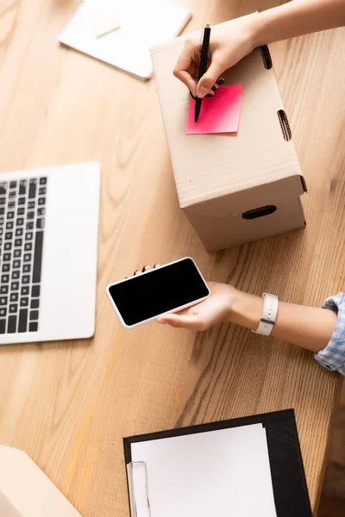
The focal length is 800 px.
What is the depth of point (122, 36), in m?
1.493
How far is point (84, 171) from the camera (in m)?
1.419
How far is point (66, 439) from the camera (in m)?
1.292
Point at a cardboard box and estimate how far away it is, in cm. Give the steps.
Pixel: (234, 162)
Opposite edges: (185, 36), (260, 238)
Size in the image = sqrt((260 - 185)^2 + (238 - 36)^2) = 215 px
Actual size: about 31.0 cm
Distance = focal length * actual size / size in the image = 800 * 31.0 / 215 = 115.3 cm
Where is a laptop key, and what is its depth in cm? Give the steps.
Pixel: (38, 257)
Opposite edges: (35, 283), (40, 232)
Size in the image = sqrt((40 - 35)^2 + (283 - 232)^2) = 51 px
Actual size: about 8.8 cm
Distance = focal length * actual size / size in the image = 800 * 8.8 / 51 = 138.0 cm
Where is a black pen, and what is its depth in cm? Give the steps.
Pixel: (203, 67)
Opposite edges: (195, 122), (208, 24)
Size in the image = sqrt((208 - 195)^2 + (122 - 24)^2) = 99 px
Actual size: about 15.0 cm
Distance = focal length * actual size / size in the image = 800 * 15.0 / 99 = 121.2 cm
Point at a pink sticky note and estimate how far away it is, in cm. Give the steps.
Pixel: (217, 112)
Opposite edges: (186, 133), (242, 89)
Size in the image = sqrt((242 - 186)^2 + (133 - 89)^2) = 71 px
Actual size: about 10.5 cm
Distance = focal length * actual size / size in the image = 800 * 10.5 / 71 = 118.3 cm
